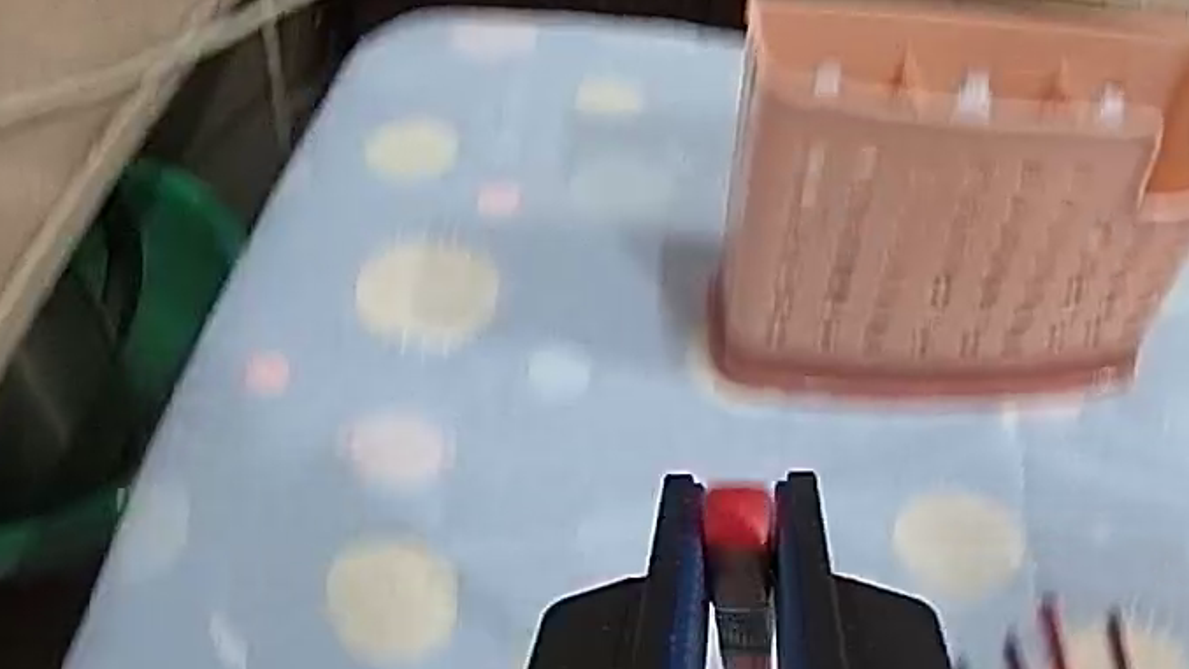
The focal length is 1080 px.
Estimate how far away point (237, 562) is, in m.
0.33
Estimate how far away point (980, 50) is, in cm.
39.6
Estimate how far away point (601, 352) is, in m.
0.43
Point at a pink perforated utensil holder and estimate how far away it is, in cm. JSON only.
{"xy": [965, 197], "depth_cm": 36.2}
